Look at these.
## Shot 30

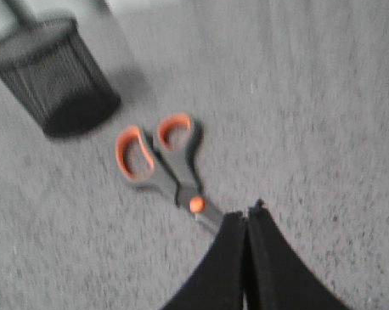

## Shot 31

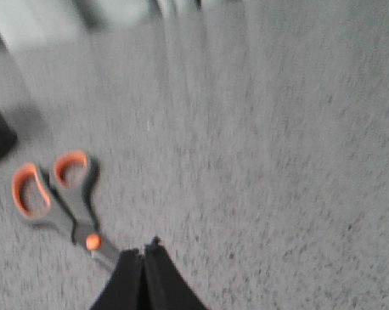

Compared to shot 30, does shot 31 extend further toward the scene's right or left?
right
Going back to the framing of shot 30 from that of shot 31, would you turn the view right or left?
left
